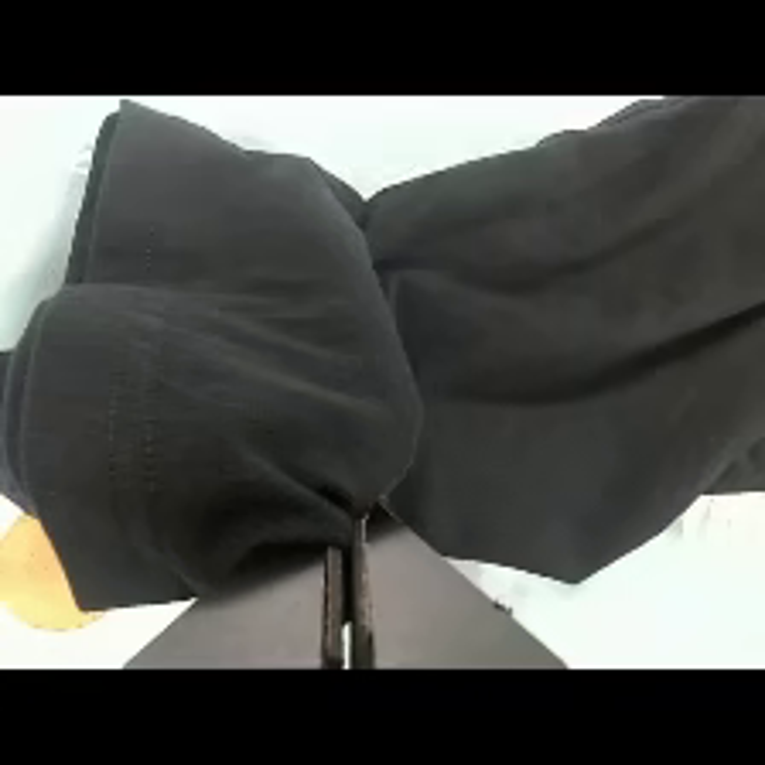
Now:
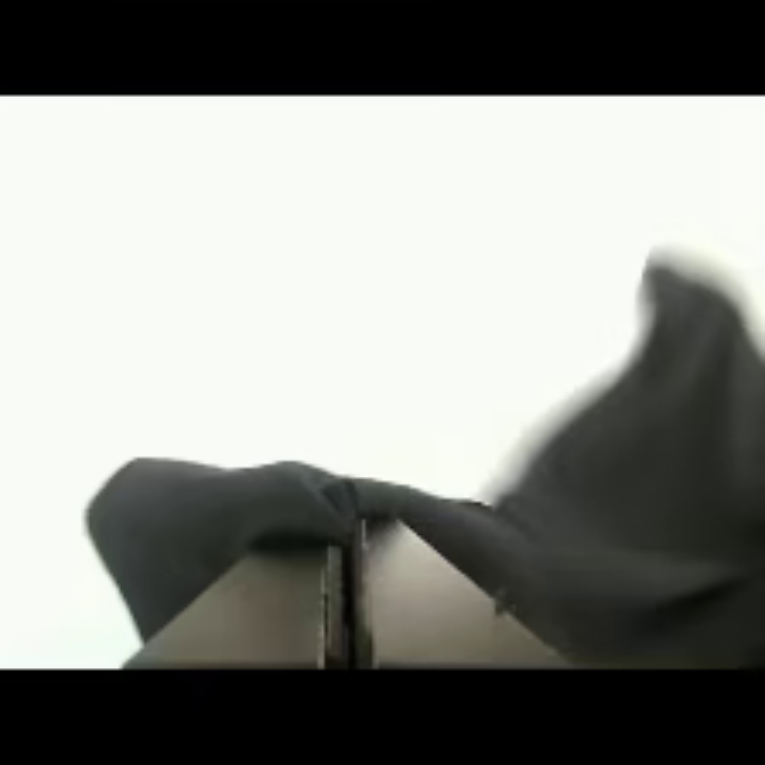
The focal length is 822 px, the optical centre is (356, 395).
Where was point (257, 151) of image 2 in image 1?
out of view
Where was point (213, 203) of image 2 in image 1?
out of view
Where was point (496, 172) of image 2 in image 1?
out of view
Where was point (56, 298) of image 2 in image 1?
out of view
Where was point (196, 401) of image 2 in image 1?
out of view
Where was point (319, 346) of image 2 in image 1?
out of view
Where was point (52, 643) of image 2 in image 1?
out of view
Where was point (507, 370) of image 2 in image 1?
out of view
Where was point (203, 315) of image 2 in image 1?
out of view
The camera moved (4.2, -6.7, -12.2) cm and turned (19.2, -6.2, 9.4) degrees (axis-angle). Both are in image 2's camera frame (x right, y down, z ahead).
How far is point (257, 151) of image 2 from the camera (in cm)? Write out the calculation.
Same point in image 1: out of view, so can't triangulate
Depth by eye ≈ 45.7 cm
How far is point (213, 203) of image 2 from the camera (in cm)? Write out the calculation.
Same point in image 1: out of view, so can't triangulate
Depth by eye ≈ 43.8 cm
